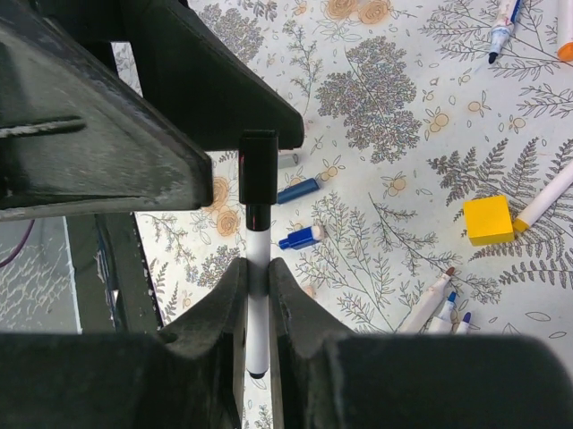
- camera proximity pixel (40, 156) vs pixel (293, 172): Pixel (40, 156)
- pixel (263, 239) observed depth: 13.9 cm
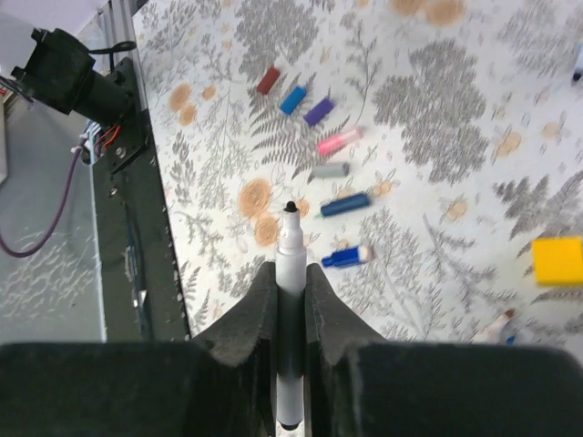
- camera proximity pixel (477, 169) vs pixel (507, 352): Pixel (507, 352)
- pixel (377, 190) observed depth: 32.5 cm
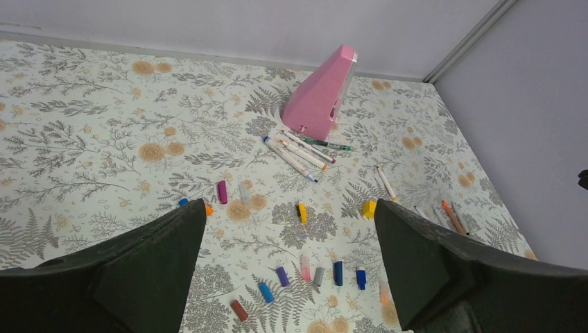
- camera proximity pixel (321, 178) vs pixel (508, 265): Pixel (508, 265)
- pixel (355, 23) observed depth: 72.6 cm
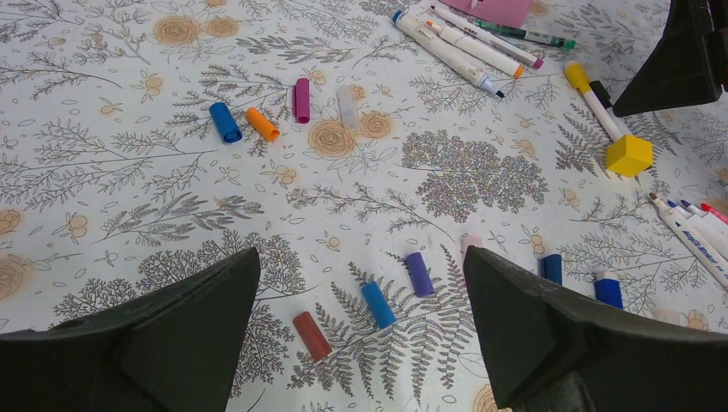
- camera proximity pixel (399, 205) vs pixel (273, 358): Pixel (273, 358)
- pixel (214, 289) observed depth: 10.6 cm
